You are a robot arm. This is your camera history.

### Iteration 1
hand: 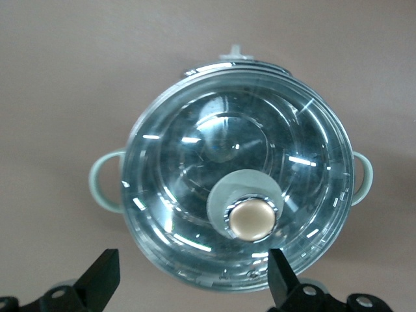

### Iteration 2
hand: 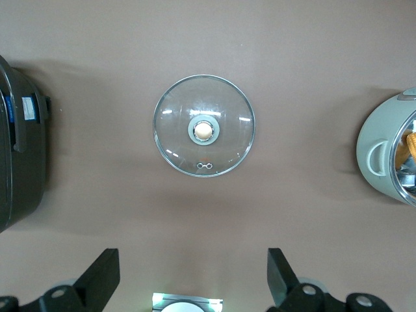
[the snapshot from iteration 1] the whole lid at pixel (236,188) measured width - 243 mm
